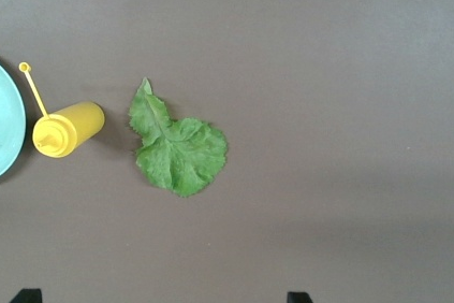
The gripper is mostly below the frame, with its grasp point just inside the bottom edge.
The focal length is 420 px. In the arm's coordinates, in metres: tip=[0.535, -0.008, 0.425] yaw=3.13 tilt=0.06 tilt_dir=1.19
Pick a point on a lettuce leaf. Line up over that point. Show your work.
Lettuce leaf: pixel (177, 148)
Where the gripper would land: (192, 140)
Error right in the picture ~ -0.020 m
Error up in the picture ~ -0.010 m
Picture right, in the arm's axes = (cos(yaw), sin(yaw)) = (cos(3.13), sin(3.13)) = (-1.000, 0.012)
Picture up, in the arm's axes = (-sin(yaw), cos(yaw)) = (-0.012, -1.000)
Move = error right * picture right + error up * picture up = -0.020 * (-1.000, 0.012) + (-0.010) * (-0.012, -1.000) = (0.020, 0.010) m
New position = tip + move = (0.535, -0.008) + (0.020, 0.010) = (0.555, 0.002) m
Length of the move = sqrt(0.020**2 + 0.010**2) = 0.022 m
Already lined up (within 0.02 m)? 0.022 >= 0.02, so no
